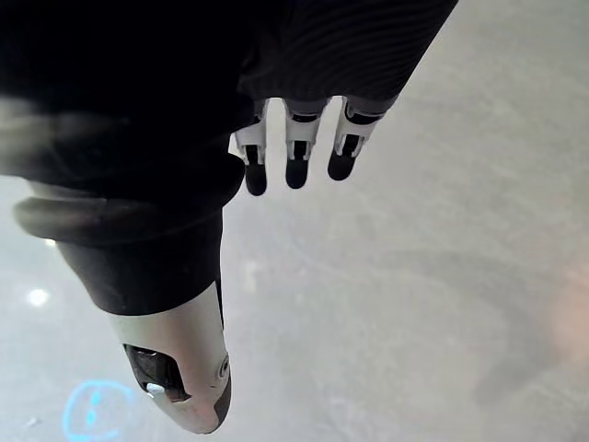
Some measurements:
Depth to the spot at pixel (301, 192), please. 36.4 cm.
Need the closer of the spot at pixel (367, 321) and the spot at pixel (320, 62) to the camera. The spot at pixel (320, 62).
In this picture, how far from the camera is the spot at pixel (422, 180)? 35.9 cm.
